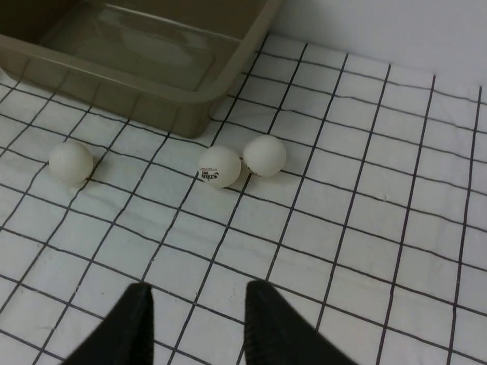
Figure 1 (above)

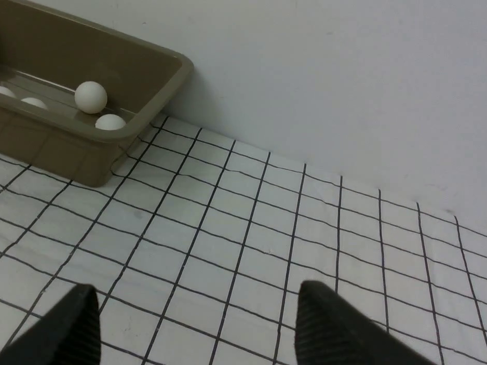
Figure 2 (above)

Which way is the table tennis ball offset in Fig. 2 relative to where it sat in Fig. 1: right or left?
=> left
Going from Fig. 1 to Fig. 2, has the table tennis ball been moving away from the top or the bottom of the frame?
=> the bottom
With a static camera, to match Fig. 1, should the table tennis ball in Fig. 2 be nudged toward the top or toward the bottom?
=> toward the bottom
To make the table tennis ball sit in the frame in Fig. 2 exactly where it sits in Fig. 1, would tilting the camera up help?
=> yes
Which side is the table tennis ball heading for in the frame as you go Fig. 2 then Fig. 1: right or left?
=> right
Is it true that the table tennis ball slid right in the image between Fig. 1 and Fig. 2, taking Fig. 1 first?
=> no
